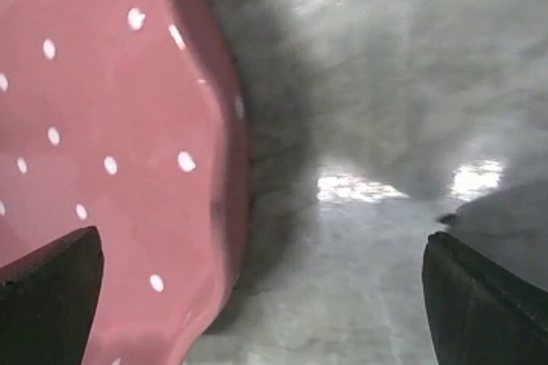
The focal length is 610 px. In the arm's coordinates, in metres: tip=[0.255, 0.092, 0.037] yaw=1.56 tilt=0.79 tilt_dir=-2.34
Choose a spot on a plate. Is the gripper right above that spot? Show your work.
Plate: at (53, 96)
Where the gripper would land: (320, 206)
Error right in the image ≈ -0.105 m
Error up in the image ≈ 0.019 m
Image right, in the arm's axes = (cos(yaw), sin(yaw)) = (cos(1.56), sin(1.56)) = (0.011, 1.000)
Image up, in the arm's axes = (-sin(yaw), cos(yaw)) = (-1.000, 0.011)
Move = error right · image right + error up · image up = -0.105 · (0.011, 1.000) + 0.019 · (-1.000, 0.011) = (-0.020, -0.105) m
Goal = tip + move = (0.255, 0.092) + (-0.020, -0.105) = (0.235, -0.013) m
Length of the move = √((-0.020)² + (-0.105)²) = 0.107 m
Lined up (within 0.02 m)? 0.107 ≥ 0.02, so no
